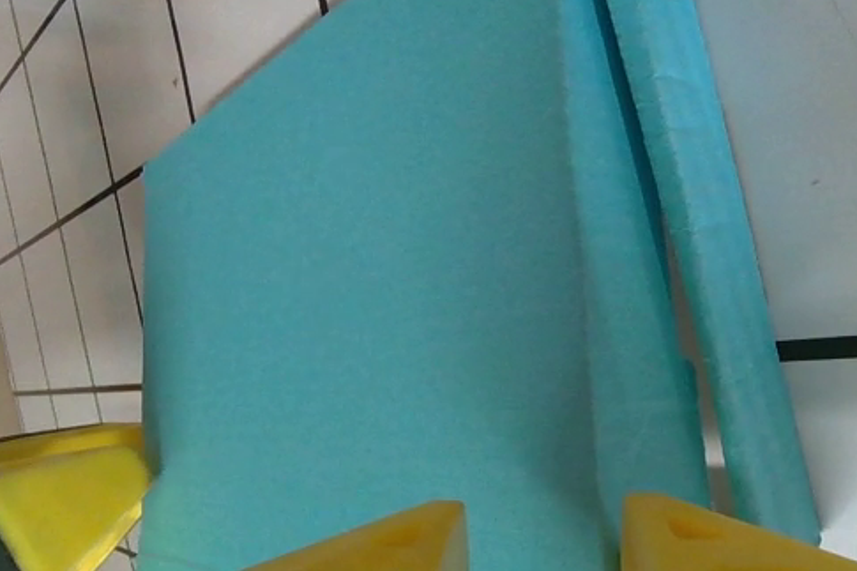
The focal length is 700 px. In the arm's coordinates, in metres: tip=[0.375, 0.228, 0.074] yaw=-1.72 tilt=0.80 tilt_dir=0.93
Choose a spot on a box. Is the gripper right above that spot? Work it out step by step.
Box: pixel (386, 289)
Spot straight below the gripper: (567, 521)
Error right in the image ≈ -0.050 m
Error up in the image ≈ 0.028 m
Image right, in the arm's axes = (cos(yaw), sin(yaw)) = (cos(-1.72), sin(-1.72)) = (-0.149, -0.989)
Image up, in the arm's axes = (-sin(yaw), cos(yaw)) = (0.989, -0.149)
Move = error right × image right + error up × image up = -0.050 × (-0.149, -0.989) + 0.028 × (0.989, -0.149) = (0.035, 0.045) m
Target = tip + move = (0.375, 0.228) + (0.035, 0.045) = (0.410, 0.273) m
Distance to move = √(0.035² + 0.045²) = 0.057 m
Lined up (within 0.02 m)? 0.057 ≥ 0.02, so no
